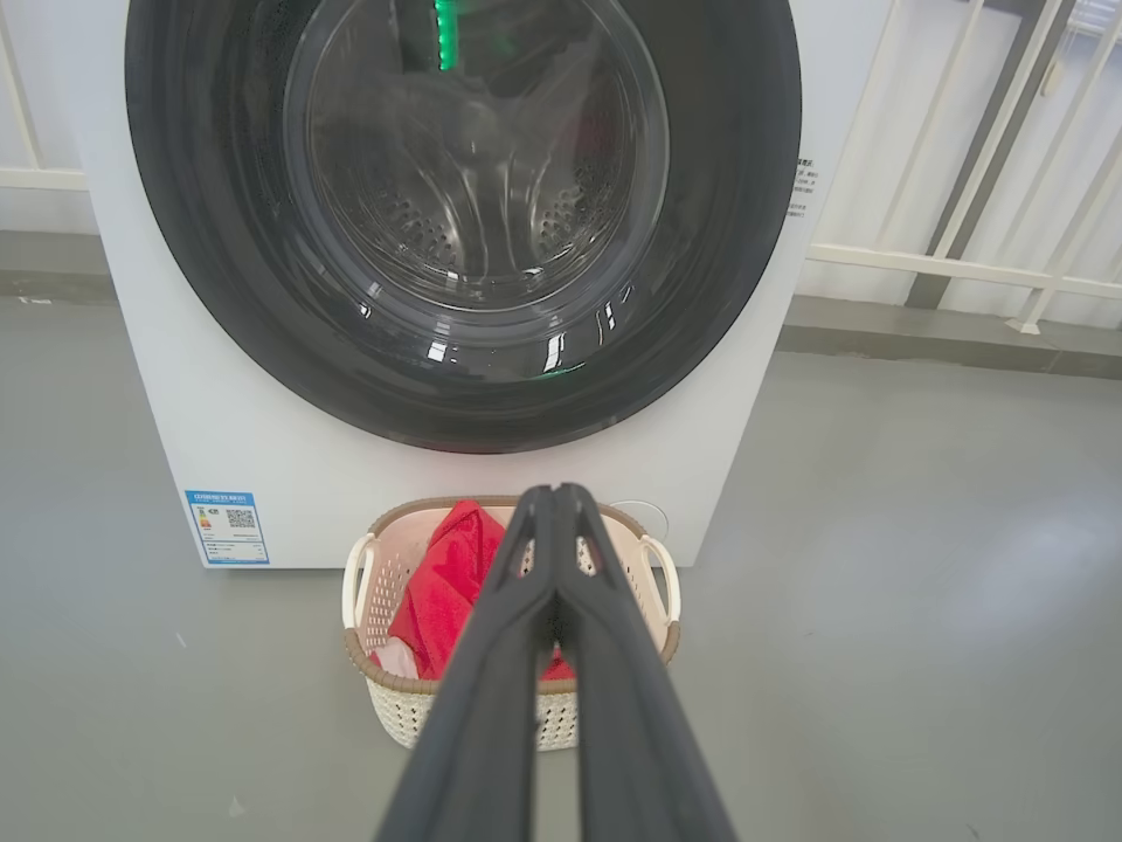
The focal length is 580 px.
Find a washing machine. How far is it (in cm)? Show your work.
Position in the image: (457, 202)
Edges: (115, 284), (794, 284)
Apparent size = 794 − 115 = 679 px
Real size ≈ 57.0 cm
Distance = focal length × real size ÷ apparent size = 580 × 57.0 ÷ 679 = 48.7 cm
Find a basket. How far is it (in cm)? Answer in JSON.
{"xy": [390, 547], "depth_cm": 56.1}
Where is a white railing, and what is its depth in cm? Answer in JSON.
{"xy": [1045, 273], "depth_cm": 149.9}
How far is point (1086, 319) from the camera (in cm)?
163.1
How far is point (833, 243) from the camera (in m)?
1.447
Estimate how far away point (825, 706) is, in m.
0.572
